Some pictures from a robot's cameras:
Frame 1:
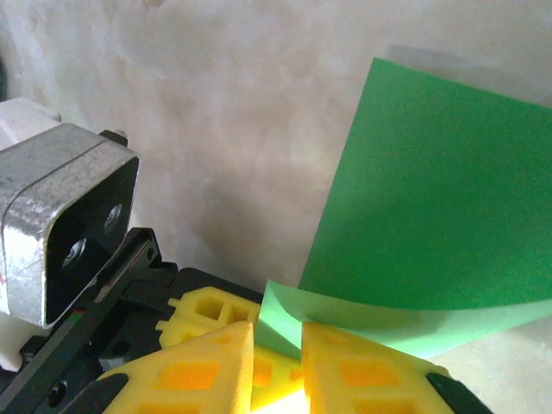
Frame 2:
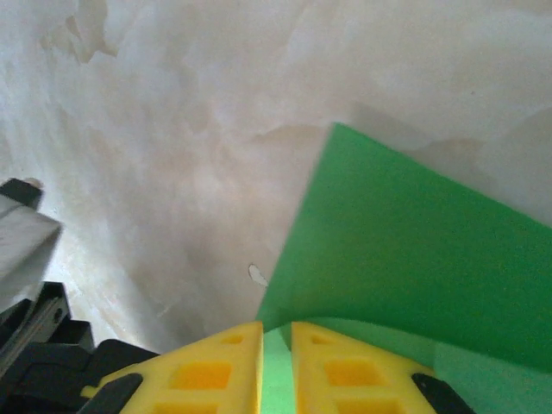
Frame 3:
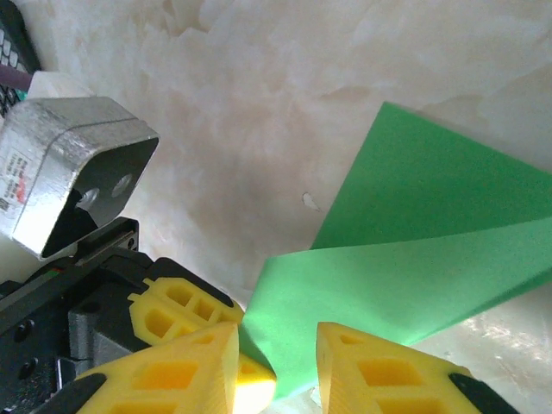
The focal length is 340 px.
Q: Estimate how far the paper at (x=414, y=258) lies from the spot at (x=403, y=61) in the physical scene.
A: 0.067 meters
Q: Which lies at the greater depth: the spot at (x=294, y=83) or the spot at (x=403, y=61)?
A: the spot at (x=294, y=83)
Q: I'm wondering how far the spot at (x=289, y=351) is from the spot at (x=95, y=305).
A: 0.072 meters
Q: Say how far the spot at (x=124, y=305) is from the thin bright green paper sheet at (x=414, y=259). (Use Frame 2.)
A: 0.165 meters
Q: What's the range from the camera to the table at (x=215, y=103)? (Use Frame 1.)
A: 0.140 meters
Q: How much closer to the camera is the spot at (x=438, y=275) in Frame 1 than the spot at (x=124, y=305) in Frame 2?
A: 0.087 meters
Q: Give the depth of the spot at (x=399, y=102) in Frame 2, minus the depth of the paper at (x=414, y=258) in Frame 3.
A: -0.043 meters
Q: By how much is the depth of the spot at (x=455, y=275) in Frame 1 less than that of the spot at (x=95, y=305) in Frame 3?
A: 0.024 meters
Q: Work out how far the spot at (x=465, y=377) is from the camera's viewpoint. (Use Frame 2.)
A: 0.073 meters
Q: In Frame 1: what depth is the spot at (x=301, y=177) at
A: 0.123 meters
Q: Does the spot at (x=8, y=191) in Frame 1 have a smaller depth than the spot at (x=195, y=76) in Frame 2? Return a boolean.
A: true
